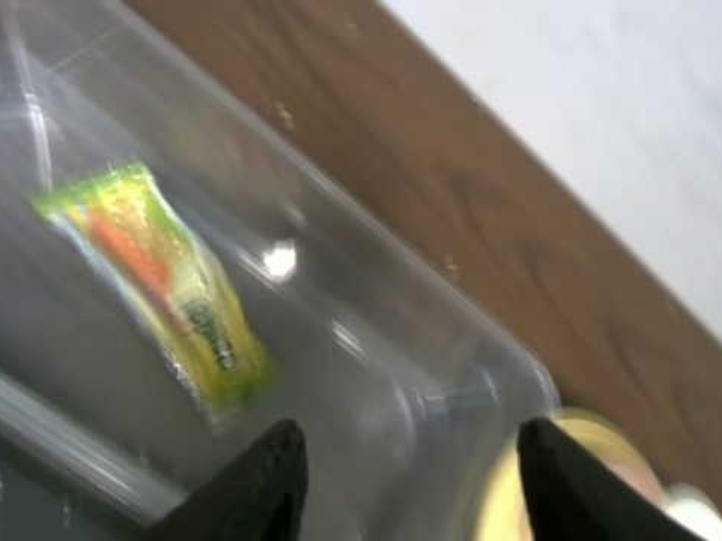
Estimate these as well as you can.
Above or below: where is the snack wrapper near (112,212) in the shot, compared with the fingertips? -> above
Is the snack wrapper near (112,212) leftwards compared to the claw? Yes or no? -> yes
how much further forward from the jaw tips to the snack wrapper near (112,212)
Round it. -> 0.15 metres
